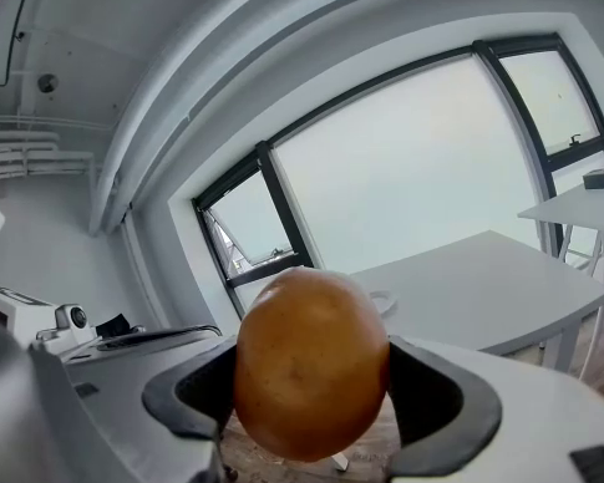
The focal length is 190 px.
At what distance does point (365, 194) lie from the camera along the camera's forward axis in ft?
3.539

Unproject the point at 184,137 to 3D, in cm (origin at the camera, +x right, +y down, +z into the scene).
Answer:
(-80.9, -70.8, 108.8)

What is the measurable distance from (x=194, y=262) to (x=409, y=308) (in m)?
1.556

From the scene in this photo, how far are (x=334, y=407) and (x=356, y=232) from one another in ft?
3.755

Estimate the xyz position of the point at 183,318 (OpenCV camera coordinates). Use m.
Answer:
(-1.198, 0.767, 1.664)

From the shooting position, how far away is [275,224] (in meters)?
1.500

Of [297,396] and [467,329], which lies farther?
[467,329]

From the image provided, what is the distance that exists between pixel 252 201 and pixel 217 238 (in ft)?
1.680

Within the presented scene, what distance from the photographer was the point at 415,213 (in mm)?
977

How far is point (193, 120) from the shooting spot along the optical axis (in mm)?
971

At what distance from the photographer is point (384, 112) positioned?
922 millimetres

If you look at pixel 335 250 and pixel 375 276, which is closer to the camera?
pixel 375 276

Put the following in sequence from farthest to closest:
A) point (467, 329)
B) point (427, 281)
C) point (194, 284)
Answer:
point (194, 284)
point (427, 281)
point (467, 329)

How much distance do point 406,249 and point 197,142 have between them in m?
1.540

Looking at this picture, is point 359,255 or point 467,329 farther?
point 359,255

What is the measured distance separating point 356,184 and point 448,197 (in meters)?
0.547

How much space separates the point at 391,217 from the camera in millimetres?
1040

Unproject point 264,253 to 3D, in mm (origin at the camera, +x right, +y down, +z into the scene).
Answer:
(-338, 107, 1686)

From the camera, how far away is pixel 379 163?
3.298ft

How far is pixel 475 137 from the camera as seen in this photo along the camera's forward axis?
0.730 meters

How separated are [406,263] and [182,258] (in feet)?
5.236

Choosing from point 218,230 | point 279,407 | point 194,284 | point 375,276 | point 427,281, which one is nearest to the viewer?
point 279,407

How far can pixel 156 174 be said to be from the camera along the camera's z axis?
129.9cm
